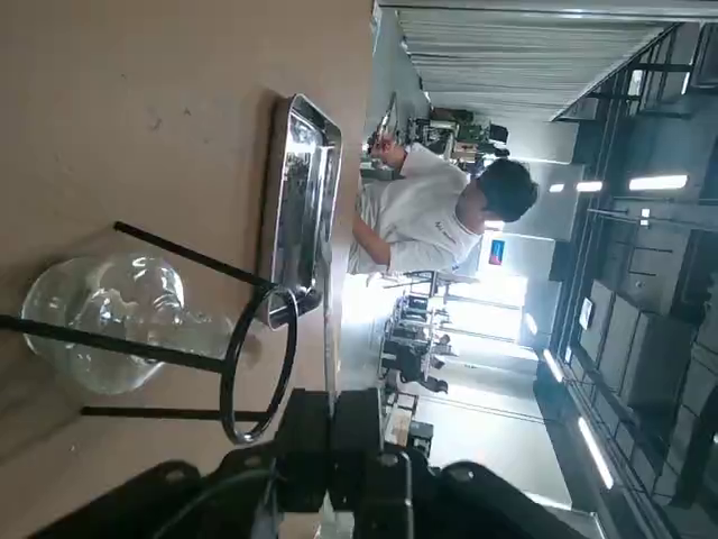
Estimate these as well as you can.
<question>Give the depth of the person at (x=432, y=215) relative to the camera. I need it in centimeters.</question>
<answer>158.5 centimeters.</answer>
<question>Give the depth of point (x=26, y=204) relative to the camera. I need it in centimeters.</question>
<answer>21.2 centimeters.</answer>
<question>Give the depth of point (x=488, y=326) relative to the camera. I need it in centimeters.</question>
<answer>596.5 centimeters.</answer>
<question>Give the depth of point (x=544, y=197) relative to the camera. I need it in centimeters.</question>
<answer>572.1 centimeters.</answer>
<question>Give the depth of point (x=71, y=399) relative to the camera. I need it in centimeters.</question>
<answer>25.6 centimeters.</answer>
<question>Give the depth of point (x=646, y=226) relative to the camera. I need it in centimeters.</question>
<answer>473.6 centimeters.</answer>
